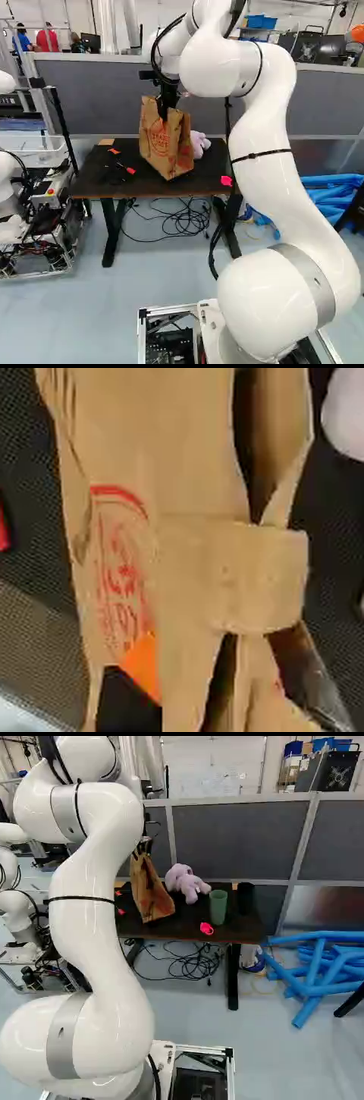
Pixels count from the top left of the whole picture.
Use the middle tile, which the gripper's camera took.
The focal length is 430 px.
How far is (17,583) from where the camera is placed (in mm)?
445

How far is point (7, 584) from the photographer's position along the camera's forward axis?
44.5 cm

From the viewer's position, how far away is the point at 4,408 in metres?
0.428

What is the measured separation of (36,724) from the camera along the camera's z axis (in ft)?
3.683

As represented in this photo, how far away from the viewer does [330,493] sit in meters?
0.450

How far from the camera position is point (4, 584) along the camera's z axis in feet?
1.461

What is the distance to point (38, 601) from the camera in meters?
0.448

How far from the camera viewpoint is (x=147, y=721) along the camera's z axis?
0.429ft

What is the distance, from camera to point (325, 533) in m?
0.454
